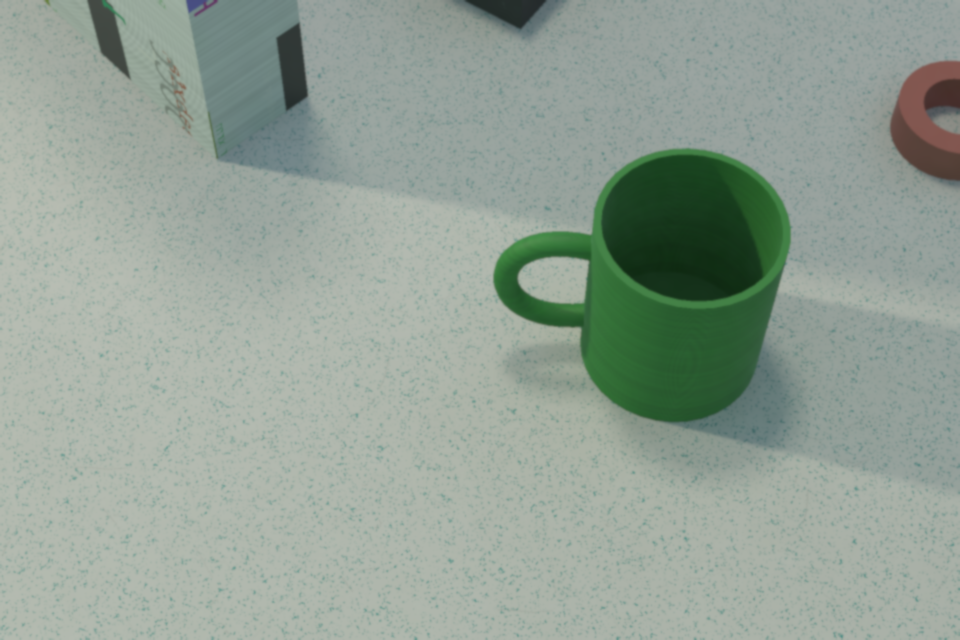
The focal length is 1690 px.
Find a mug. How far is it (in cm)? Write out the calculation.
Location: (675, 252)
Endpoints: (584, 365), (757, 172)
Apparent size = √((757 − 584)² + (365 − 172)²) = 259 px
Actual size ≈ 10.6 cm
Distance = focal length × actual size ÷ apparent size = 1690 × 10.6 ÷ 259 = 69.2 cm
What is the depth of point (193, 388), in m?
0.687
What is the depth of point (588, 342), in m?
0.677
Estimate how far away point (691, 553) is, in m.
0.649
